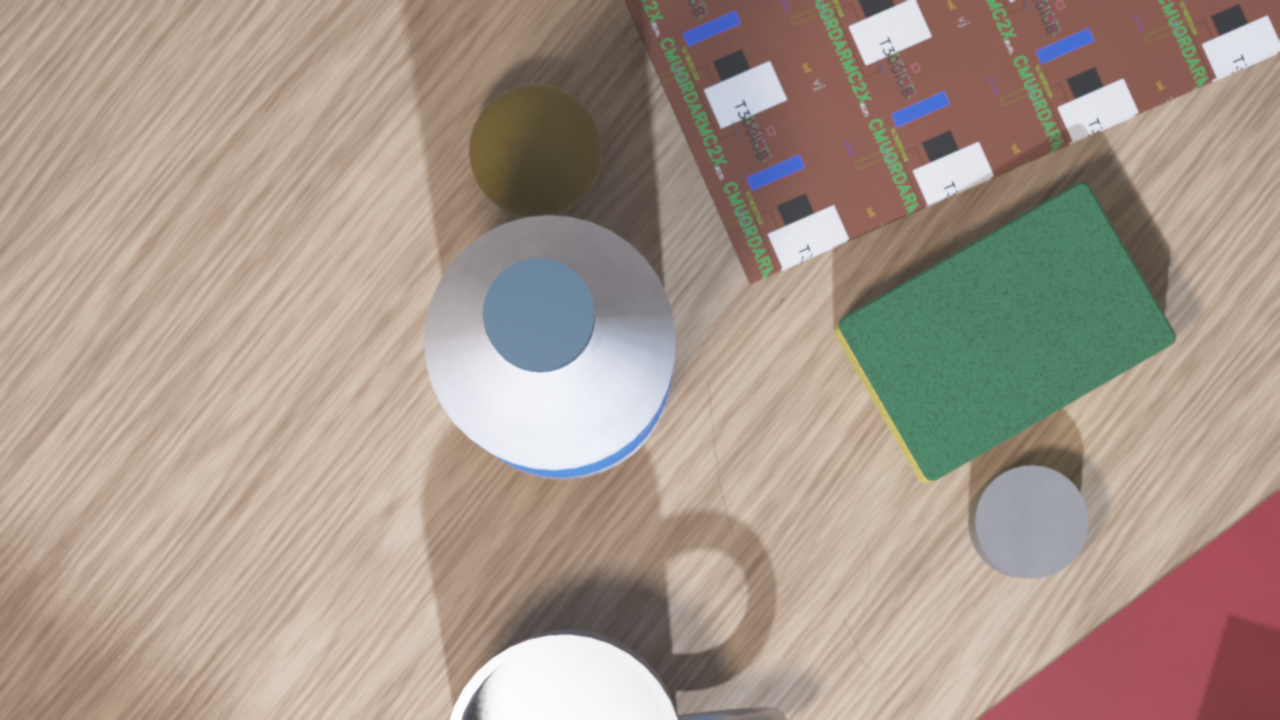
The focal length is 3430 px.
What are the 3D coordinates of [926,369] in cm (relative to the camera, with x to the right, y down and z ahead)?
(9.9, 0.3, 118.7)

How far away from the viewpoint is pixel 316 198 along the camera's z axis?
1.224m

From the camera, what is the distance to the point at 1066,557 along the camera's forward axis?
3.903 feet

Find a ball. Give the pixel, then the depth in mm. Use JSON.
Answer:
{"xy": [535, 150], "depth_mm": 1178}

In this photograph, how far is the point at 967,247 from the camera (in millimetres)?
1189

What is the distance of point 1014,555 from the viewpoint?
1190 millimetres

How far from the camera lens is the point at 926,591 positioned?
121.6 centimetres

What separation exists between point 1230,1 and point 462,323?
356 mm

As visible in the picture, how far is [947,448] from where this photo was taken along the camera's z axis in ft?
3.888

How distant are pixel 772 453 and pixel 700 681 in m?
0.085

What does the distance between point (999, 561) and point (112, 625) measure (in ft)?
1.029

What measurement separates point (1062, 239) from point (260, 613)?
311 millimetres

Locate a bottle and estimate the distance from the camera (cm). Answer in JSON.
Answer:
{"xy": [552, 346], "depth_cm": 91.9}

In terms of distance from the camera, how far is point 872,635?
1215mm

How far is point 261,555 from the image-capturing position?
1.217 metres

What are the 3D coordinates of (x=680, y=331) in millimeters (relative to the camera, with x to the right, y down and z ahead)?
(14, -10, 1221)
